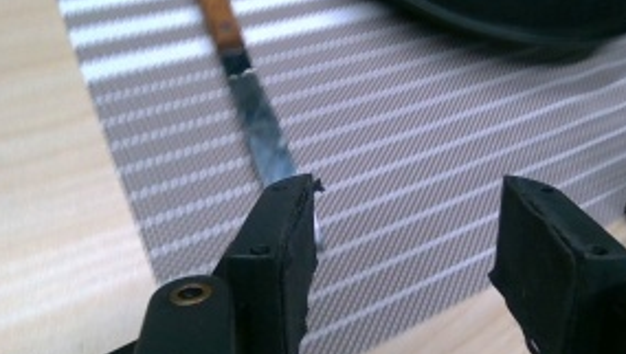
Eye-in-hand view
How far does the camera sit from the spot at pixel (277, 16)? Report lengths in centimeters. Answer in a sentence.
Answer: The spot at pixel (277, 16) sits about 25.0 centimeters away.
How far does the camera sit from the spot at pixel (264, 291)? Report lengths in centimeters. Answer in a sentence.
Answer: The spot at pixel (264, 291) sits about 7.7 centimeters away.
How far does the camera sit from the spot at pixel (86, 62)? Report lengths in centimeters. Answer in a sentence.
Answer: The spot at pixel (86, 62) sits about 22.3 centimeters away.
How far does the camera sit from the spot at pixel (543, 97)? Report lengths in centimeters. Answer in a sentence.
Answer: The spot at pixel (543, 97) sits about 23.2 centimeters away.
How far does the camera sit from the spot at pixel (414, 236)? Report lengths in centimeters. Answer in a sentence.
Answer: The spot at pixel (414, 236) sits about 18.6 centimeters away.
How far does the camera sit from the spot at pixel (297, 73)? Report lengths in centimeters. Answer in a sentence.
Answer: The spot at pixel (297, 73) sits about 22.9 centimeters away.
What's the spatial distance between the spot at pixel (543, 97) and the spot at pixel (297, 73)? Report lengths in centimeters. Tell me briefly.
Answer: Close to 12.4 centimeters.
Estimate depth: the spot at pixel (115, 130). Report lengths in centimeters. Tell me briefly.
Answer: Maybe 20.5 centimeters.
